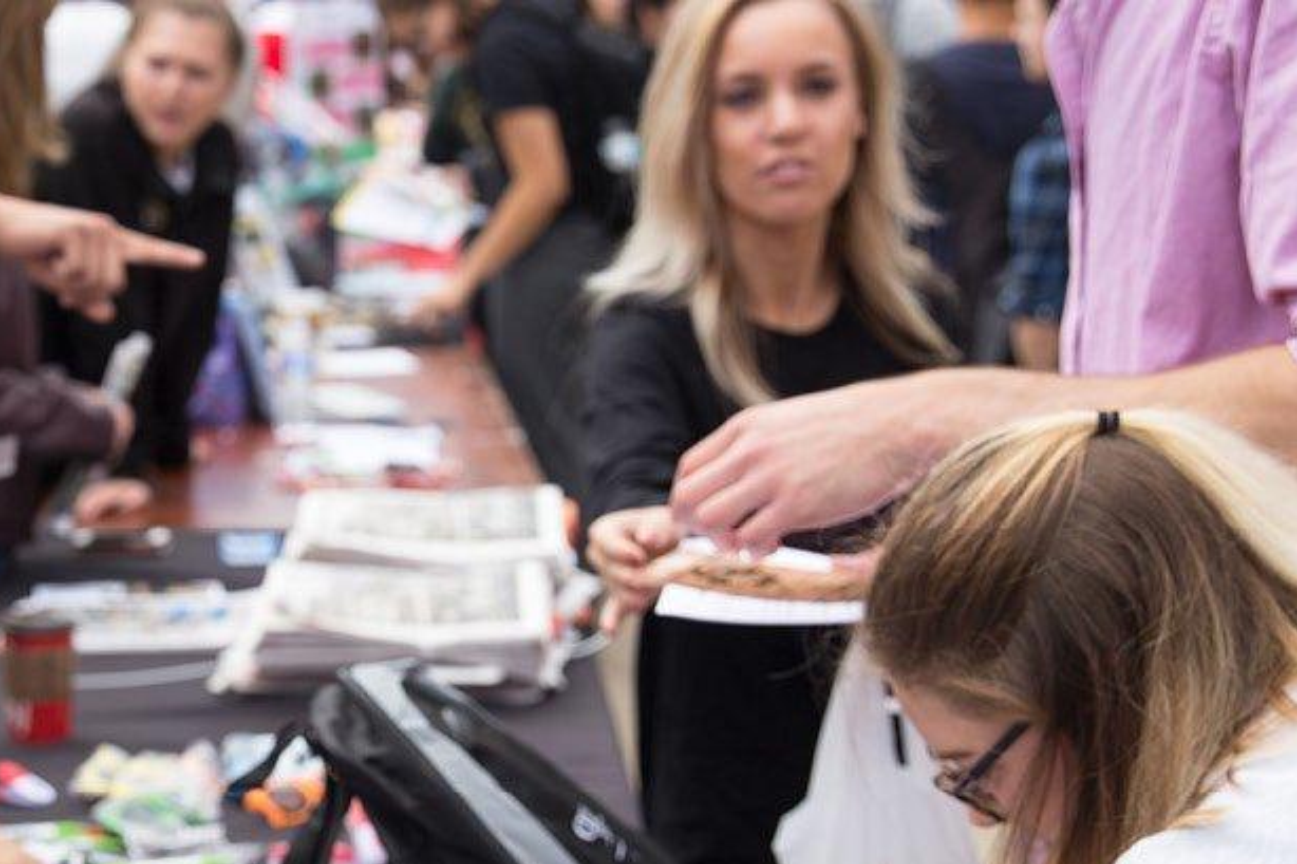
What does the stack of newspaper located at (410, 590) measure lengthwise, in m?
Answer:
0.32 metres.
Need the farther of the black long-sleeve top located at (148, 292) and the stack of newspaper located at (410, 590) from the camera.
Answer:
The black long-sleeve top.
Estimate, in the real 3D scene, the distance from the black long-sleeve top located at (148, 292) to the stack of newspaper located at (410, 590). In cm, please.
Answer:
103 centimetres.
